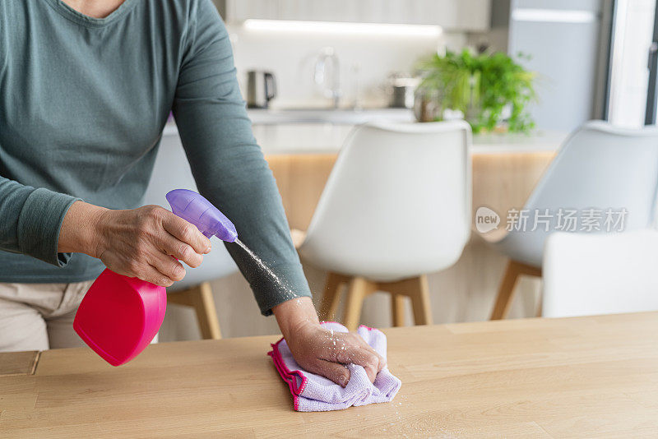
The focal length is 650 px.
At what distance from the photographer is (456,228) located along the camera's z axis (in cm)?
175

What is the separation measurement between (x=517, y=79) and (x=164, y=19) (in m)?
1.57

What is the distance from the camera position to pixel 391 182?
165 centimetres

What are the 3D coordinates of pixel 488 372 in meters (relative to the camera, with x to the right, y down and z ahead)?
(0.20, 0.19, 0.81)

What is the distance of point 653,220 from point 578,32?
105 inches

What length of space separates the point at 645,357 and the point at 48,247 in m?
0.77

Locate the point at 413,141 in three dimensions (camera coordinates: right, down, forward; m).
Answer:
(0.21, -0.20, 1.63)

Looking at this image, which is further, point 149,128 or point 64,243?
point 149,128

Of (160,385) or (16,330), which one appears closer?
(160,385)

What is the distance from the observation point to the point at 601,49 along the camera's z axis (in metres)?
4.27

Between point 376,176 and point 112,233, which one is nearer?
point 112,233

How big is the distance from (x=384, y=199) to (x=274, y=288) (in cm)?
84

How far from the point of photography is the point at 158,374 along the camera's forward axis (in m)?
0.79

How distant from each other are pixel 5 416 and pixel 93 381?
0.11 metres

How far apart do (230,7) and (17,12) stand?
10.5 ft

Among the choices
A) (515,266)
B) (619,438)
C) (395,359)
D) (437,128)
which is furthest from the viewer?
(515,266)

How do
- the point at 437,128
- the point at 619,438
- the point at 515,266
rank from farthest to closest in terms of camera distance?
the point at 515,266
the point at 437,128
the point at 619,438

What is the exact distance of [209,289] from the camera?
1.69 meters

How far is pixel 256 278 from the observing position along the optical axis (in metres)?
0.88

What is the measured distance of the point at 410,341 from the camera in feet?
3.00

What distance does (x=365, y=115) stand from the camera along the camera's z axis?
414cm

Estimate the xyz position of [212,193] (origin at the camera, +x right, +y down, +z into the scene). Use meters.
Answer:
(-0.16, -0.04, 0.92)

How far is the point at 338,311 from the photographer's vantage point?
1.89m
